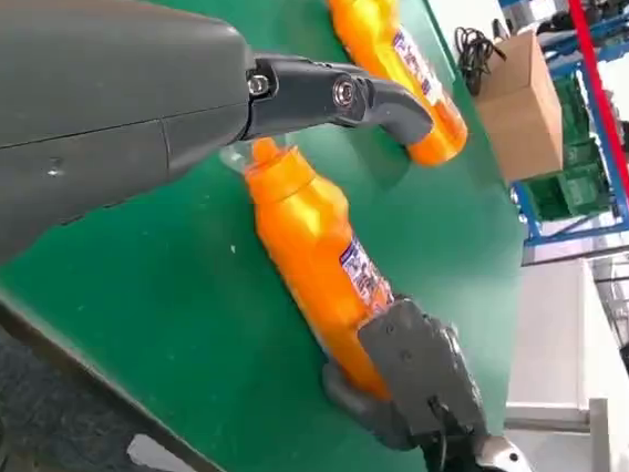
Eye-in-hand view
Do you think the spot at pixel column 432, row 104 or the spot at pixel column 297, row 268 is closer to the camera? The spot at pixel column 297, row 268
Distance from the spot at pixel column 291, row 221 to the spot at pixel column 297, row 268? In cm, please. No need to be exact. 4 centimeters
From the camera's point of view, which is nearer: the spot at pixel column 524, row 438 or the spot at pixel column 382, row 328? The spot at pixel column 382, row 328
